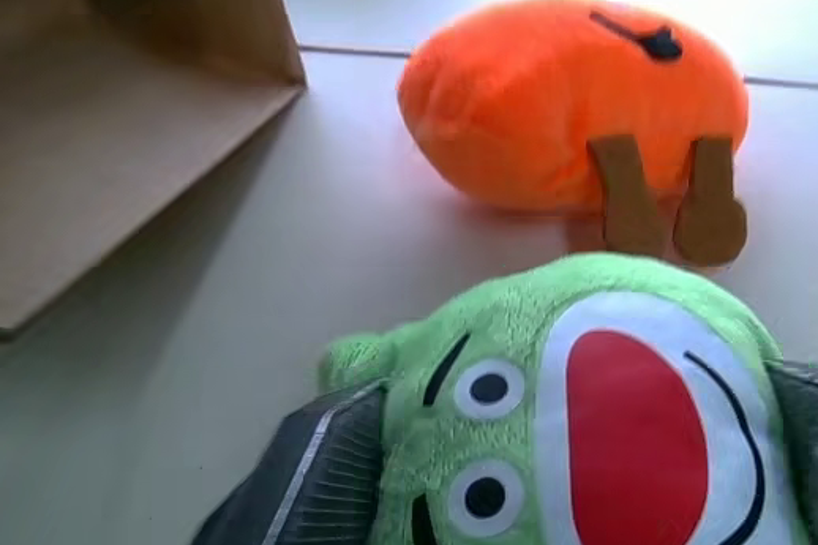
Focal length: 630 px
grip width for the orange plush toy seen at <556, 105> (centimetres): 5.4
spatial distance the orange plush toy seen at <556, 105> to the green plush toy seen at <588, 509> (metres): 0.108
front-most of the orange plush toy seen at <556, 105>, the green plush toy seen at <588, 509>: green plush toy
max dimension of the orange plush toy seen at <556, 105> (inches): 3.5
